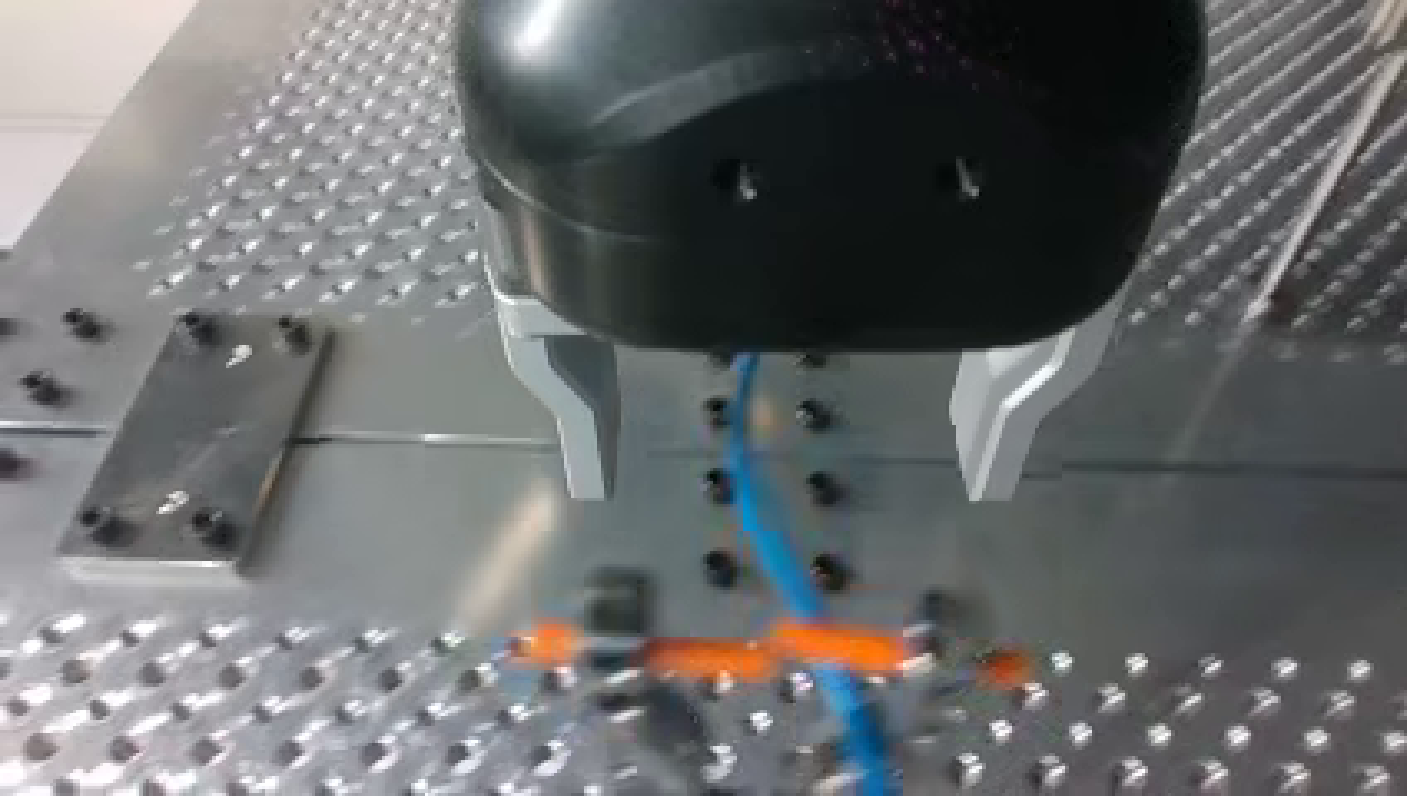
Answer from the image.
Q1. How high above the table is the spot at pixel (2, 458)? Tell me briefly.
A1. Its height is 0.0 centimetres.

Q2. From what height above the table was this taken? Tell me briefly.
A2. It's 23.6 centimetres up.

